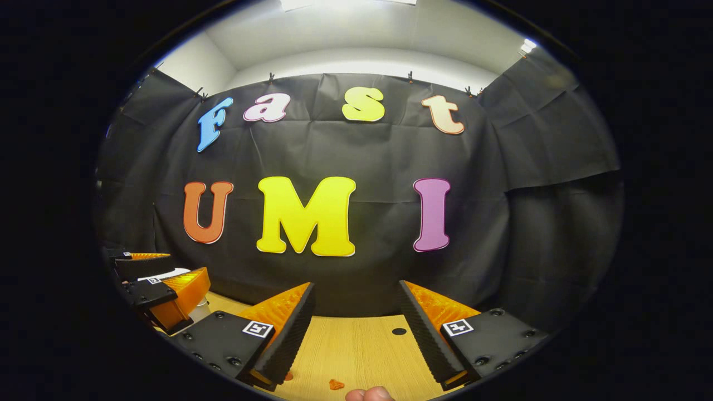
**Question:** what's the real distance pixel (x=478, y=253) to pixel (x=312, y=230)
**Answer:** 69.0 centimetres

**Question:** What's the distance between pixel (x=390, y=108) and pixel (x=347, y=99)?
**Answer:** 20.3 centimetres

**Question:** Any idea how far pixel (x=469, y=206) is from pixel (x=225, y=125)?
**Answer:** 120.9 centimetres

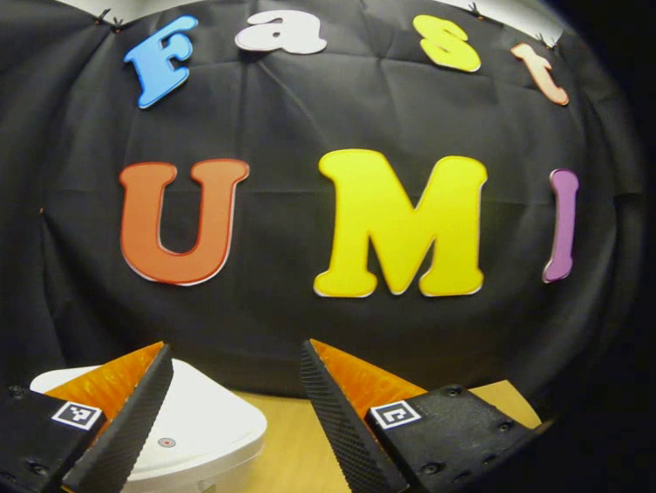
**Question:** what's the real distance pixel (x=348, y=390) to pixel (x=267, y=37)
**Answer:** 73.5 centimetres

**Question:** What's the distance between pixel (x=168, y=82) and pixel (x=342, y=429)?
**Answer:** 77.5 centimetres

**Question:** Any idea how far pixel (x=82, y=94) is from pixel (x=321, y=126)?
**Answer:** 70.5 centimetres

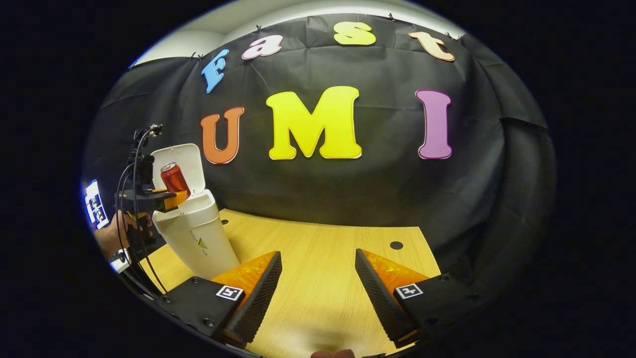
**Question:** what's the real distance pixel (x=316, y=232) to pixel (x=419, y=120)
**Answer:** 65.2 centimetres

**Question:** What's the distance between pixel (x=389, y=155) and pixel (x=403, y=288)?
**Answer:** 52.6 centimetres

**Question:** Any idea how far pixel (x=276, y=295) is from pixel (x=455, y=191)?
**Answer:** 78.2 centimetres

